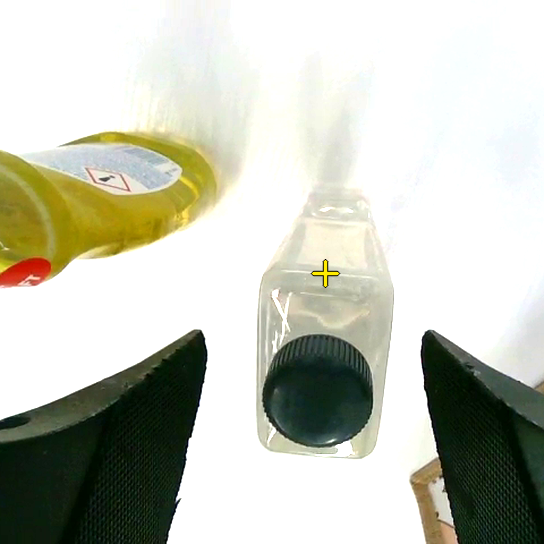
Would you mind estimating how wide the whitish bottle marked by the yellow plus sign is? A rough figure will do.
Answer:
0.05 metres
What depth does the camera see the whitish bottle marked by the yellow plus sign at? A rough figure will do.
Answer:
0.15 metres
